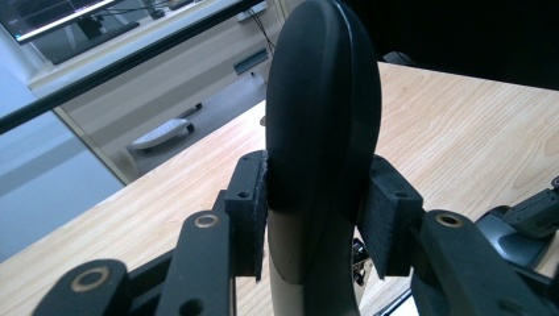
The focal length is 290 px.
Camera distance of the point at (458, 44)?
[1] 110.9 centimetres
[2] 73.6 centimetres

1

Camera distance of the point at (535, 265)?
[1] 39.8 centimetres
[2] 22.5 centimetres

2

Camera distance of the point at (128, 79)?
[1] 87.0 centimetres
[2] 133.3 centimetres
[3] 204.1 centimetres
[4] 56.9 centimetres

2

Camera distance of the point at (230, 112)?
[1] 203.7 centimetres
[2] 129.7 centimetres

1

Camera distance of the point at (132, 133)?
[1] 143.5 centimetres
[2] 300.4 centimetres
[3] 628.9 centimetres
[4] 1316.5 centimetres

1

